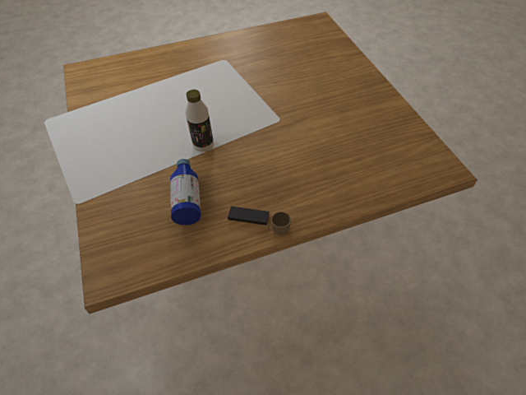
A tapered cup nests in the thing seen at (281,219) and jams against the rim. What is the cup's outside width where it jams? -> About 36 millimeters.
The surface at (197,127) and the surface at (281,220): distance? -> About 289 millimeters.
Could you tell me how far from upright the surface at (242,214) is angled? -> About 89 degrees.
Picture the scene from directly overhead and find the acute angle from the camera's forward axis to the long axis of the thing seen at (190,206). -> About 6 degrees.
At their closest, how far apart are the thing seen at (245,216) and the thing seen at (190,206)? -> About 55 millimeters.
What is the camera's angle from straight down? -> About 38 degrees.
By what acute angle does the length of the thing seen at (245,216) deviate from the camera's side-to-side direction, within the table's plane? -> About 11 degrees.
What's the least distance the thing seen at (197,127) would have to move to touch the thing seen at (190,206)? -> About 63 millimeters.
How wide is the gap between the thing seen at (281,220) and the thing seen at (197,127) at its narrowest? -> About 266 millimeters.
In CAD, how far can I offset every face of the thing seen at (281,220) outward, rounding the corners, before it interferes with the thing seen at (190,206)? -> About 145 millimeters.
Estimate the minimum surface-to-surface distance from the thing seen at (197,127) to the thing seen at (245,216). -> About 188 millimeters.
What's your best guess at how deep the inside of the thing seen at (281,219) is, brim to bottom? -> About 25 millimeters.
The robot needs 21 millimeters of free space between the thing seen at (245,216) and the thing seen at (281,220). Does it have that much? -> No.
